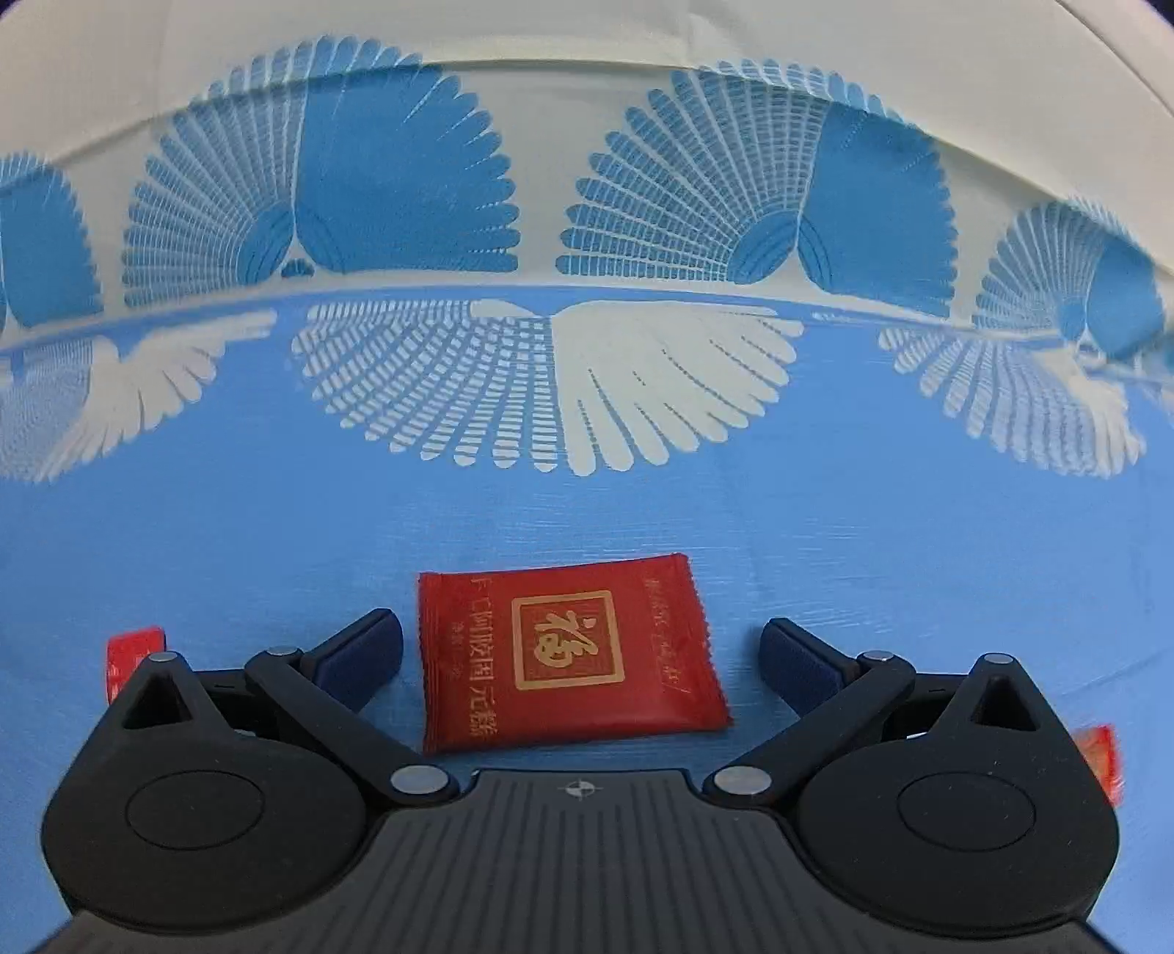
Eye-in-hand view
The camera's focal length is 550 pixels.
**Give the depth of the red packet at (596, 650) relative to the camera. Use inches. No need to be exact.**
about 5 inches

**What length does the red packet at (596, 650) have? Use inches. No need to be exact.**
about 3 inches

